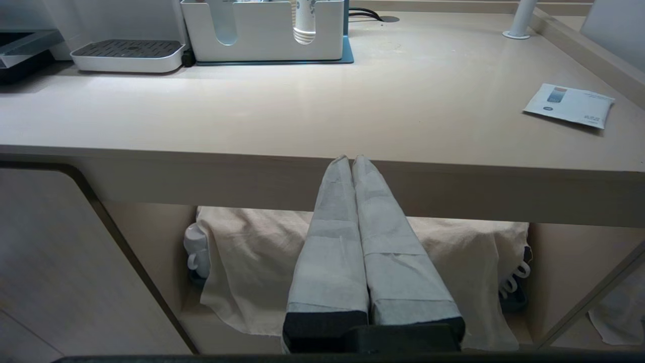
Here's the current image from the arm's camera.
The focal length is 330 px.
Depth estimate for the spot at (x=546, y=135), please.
0.428 m.
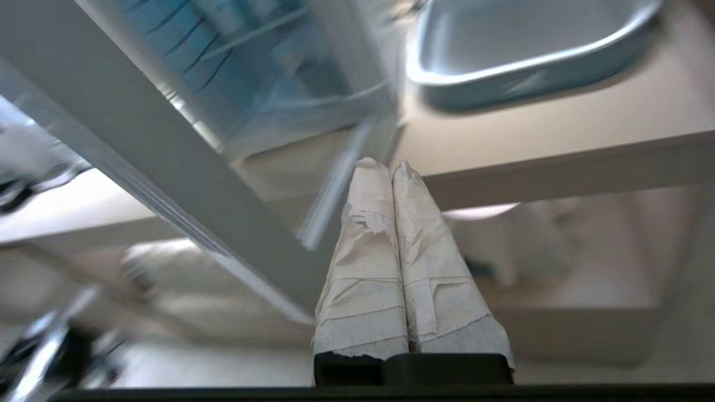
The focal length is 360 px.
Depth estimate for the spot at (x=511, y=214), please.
0.716 m.
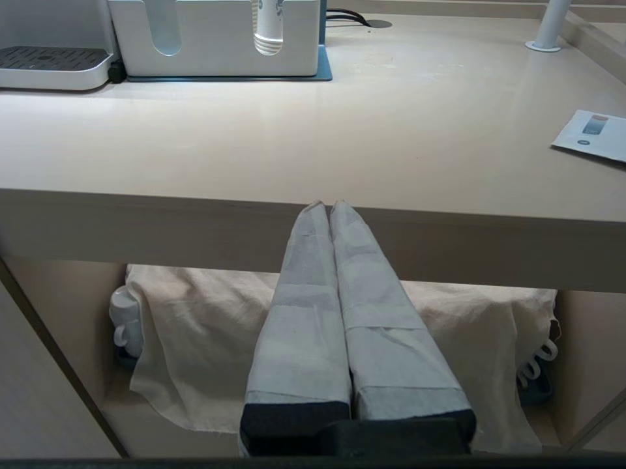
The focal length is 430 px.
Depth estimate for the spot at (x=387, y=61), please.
0.682 m.
